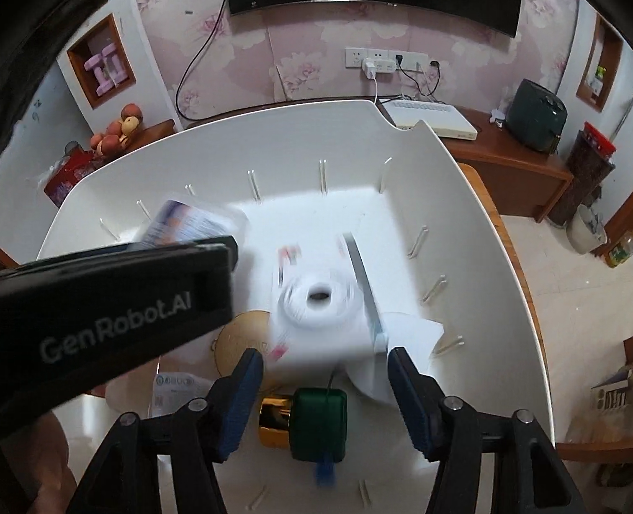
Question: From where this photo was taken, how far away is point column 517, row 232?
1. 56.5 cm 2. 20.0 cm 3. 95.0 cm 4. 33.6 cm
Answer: 3.

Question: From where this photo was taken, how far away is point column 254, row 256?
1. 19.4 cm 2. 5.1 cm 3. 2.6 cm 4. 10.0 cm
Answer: 1.

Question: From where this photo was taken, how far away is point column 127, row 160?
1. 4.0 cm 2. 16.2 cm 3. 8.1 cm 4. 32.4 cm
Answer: 2.

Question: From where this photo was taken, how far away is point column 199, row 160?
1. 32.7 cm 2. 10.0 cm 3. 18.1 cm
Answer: 3.

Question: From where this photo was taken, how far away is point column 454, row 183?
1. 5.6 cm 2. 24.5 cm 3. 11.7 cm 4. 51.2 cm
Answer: 3.

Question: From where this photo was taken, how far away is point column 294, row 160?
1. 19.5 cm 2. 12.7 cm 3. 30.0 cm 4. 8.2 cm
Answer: 1.

